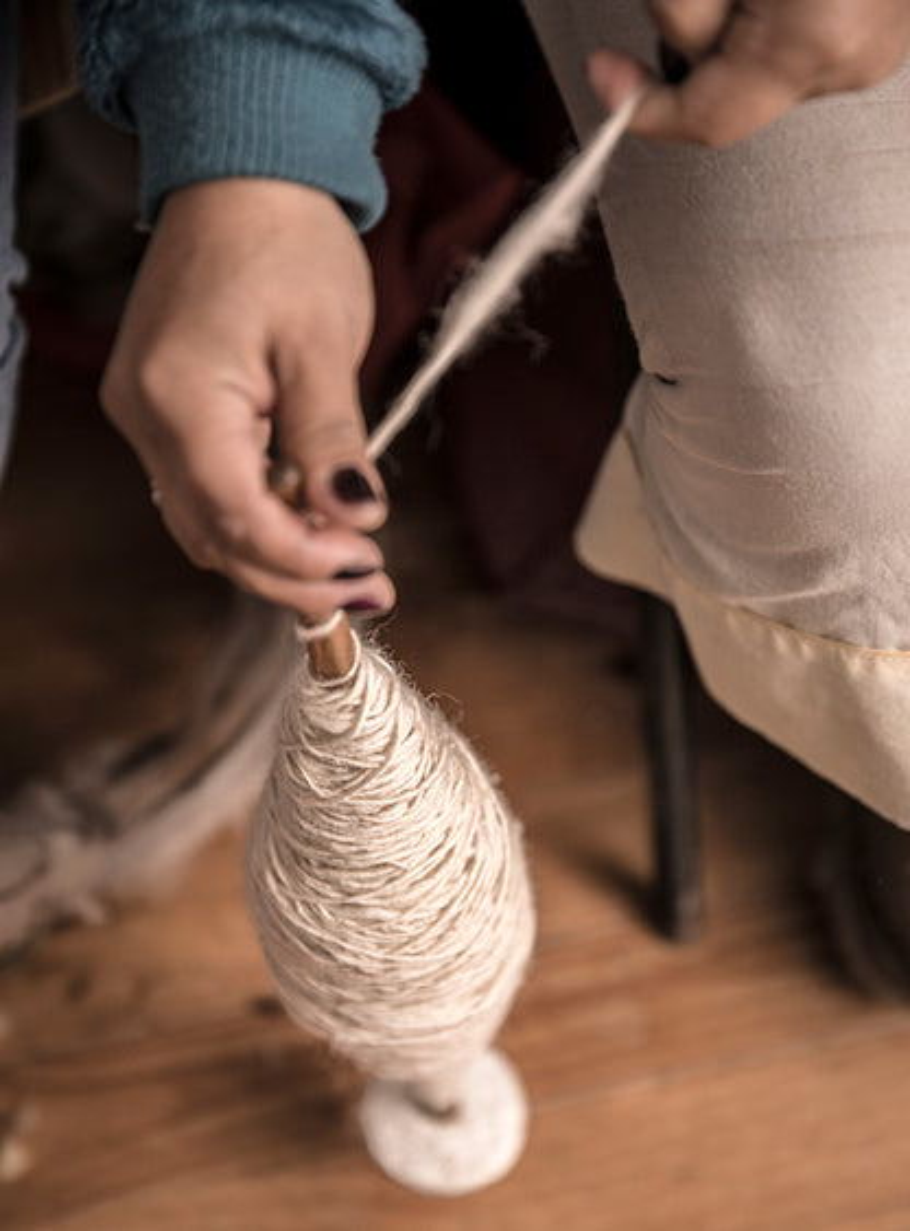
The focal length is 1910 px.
Is the black metal chair leg at (672, 770) less than 2 metres from the camera? Yes or no? yes
Is the ribbed cuff less than 0.3 metres from the camera? Yes or no? no
Is the surface at (202, 598) less than 0.5 metres from the camera? Yes or no? no
Is the surface at (165, 856) less than 0.63 metres from the camera? Yes or no? no
Is the surface at (869, 390) less than 1 metre from the camera? Yes or no? yes
Is the surface at (762, 978) less than 0.4 metres from the camera? Yes or no? no
How far are the ribbed cuff at (257, 121) and the black metal chair leg at (672, 770) from each other? Reply in plain English. It comes to 0.45 metres.
Calculate the distance from the surface at (869, 390) to the surface at (202, 598). Reply in plain English. The distance is about 0.66 metres.
